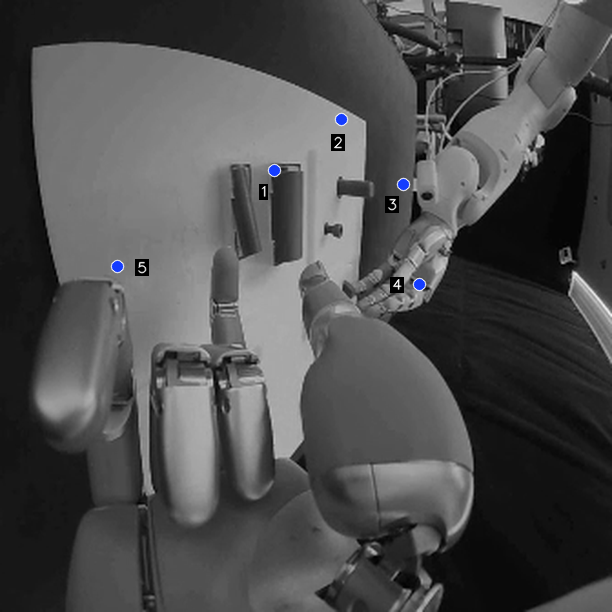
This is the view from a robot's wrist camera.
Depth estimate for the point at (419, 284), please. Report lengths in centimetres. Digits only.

32.9

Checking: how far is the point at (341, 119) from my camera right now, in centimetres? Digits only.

27.8

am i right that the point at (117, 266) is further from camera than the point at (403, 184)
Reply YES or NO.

NO

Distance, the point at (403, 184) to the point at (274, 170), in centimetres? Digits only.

50.9

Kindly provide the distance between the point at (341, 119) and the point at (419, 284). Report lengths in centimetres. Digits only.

20.5

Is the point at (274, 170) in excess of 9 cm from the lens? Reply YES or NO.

YES

